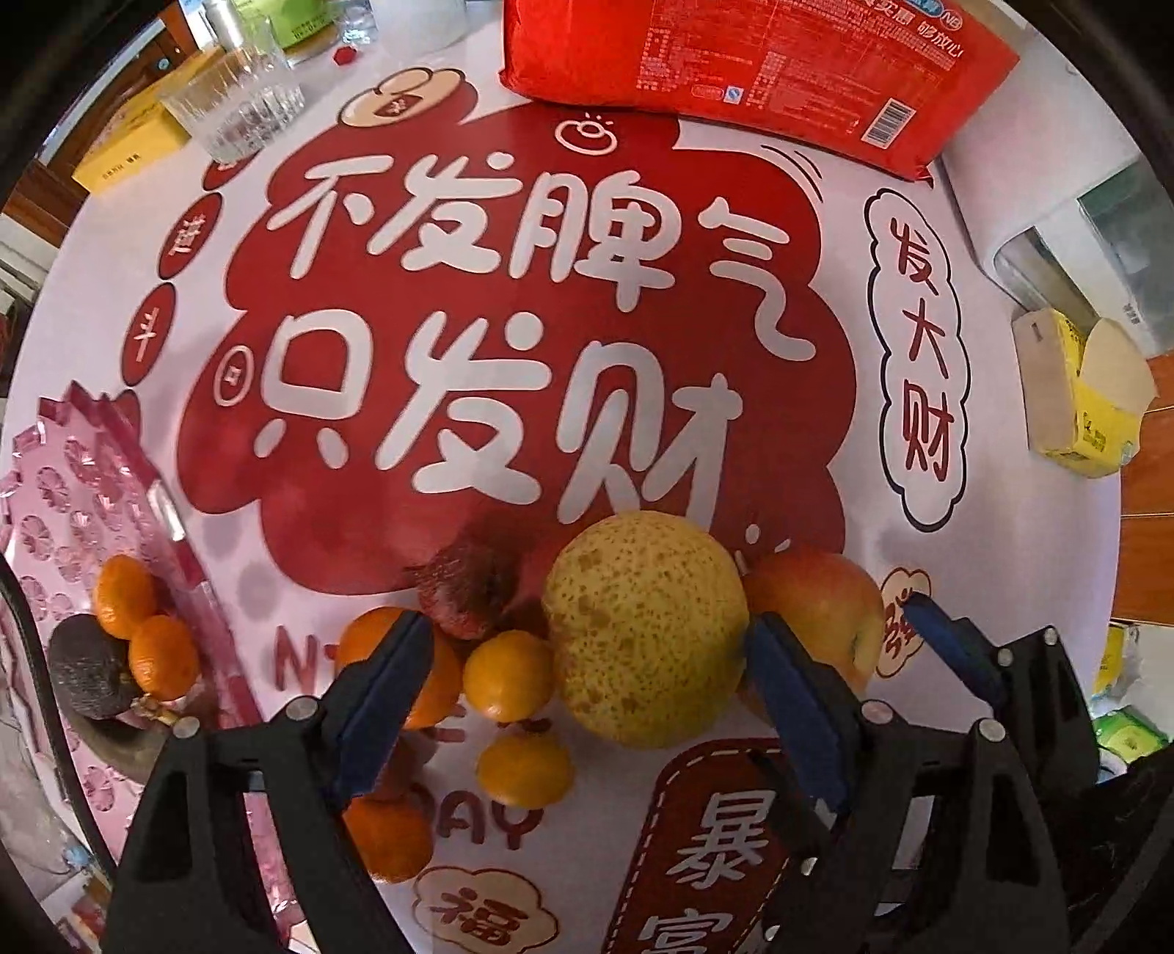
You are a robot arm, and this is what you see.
Find the true width of the yellow speckled pear at (x=642, y=601). Answer in a sentence.
Answer: The real-world width of the yellow speckled pear at (x=642, y=601) is close to 5 cm.
What's the range from the camera to the yellow speckled pear at (x=642, y=601)? Answer in a sentence.
Answer: Relative to the camera, the yellow speckled pear at (x=642, y=601) sits at a depth of 11 cm.
In the actual world, the dark fruit at (x=467, y=584) is how far from the yellow speckled pear at (x=642, y=601)? Answer in a sentence.
Answer: The dark fruit at (x=467, y=584) and the yellow speckled pear at (x=642, y=601) sit about 6 cm from each other.
